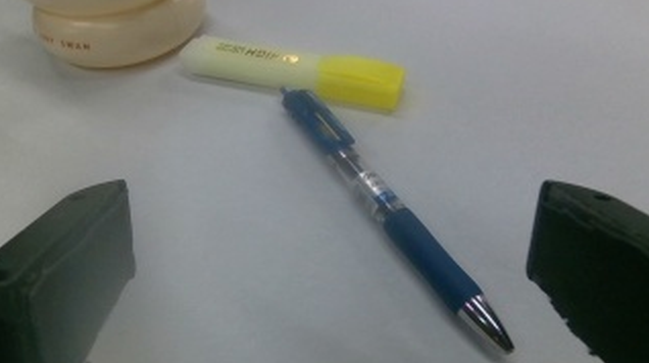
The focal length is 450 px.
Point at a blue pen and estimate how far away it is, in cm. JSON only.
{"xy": [441, 272], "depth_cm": 13.9}
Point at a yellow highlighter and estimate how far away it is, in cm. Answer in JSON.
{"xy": [352, 80], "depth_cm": 21.1}
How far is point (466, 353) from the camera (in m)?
0.130
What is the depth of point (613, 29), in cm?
25.1
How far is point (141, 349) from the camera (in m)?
0.137
